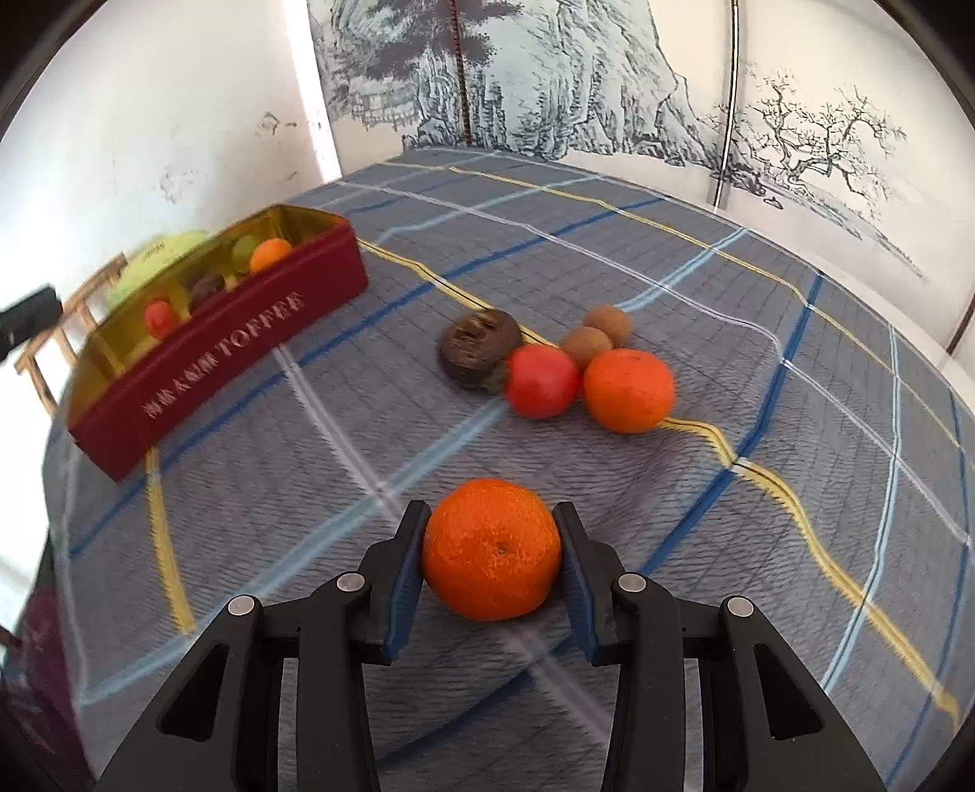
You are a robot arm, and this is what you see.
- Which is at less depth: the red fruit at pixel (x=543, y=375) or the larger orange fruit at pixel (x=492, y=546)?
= larger orange fruit
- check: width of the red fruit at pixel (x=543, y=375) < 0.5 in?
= No
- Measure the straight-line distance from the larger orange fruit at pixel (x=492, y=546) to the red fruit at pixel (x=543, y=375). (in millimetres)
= 74
